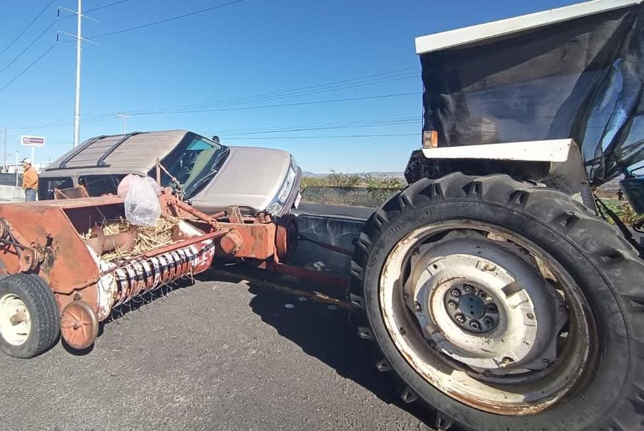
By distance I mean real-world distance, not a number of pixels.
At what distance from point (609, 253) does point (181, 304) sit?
3662 millimetres

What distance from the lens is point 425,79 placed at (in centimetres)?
246

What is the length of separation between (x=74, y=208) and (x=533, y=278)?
358 cm

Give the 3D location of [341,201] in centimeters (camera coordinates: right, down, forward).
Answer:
(118, -85, 2153)

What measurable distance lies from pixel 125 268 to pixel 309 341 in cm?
173

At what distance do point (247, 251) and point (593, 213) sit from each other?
306 centimetres

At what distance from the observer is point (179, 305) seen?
3.74m

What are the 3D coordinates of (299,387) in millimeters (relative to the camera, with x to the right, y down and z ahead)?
(-153, 1177, 2391)

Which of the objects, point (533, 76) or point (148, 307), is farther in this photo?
point (148, 307)

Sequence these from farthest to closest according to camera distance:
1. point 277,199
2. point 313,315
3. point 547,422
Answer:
1. point 277,199
2. point 313,315
3. point 547,422

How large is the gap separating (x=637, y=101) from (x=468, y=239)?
1.34 metres

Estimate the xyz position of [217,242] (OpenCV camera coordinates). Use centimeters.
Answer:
(-119, 31, 396)

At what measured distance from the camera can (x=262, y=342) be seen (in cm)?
298

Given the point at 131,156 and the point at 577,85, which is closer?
the point at 577,85

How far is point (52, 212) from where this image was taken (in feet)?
9.36

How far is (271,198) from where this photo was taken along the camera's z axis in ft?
15.9

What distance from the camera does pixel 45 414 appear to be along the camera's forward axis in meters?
2.14

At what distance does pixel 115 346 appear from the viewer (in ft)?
9.57

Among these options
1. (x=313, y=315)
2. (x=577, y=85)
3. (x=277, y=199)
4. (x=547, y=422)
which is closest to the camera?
(x=547, y=422)

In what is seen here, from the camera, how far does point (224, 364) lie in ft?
8.75

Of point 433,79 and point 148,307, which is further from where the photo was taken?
point 148,307

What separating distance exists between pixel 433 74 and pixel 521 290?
1.52 meters

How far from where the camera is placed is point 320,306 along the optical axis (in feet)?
12.3
